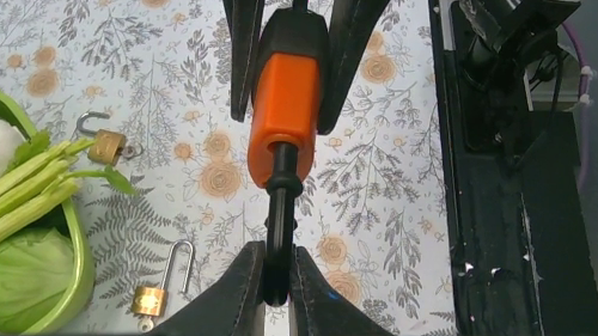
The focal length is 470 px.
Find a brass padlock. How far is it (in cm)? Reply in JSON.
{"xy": [111, 146], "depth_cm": 51.5}
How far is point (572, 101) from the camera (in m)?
0.502
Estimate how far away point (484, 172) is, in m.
0.484
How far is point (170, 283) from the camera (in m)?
0.467
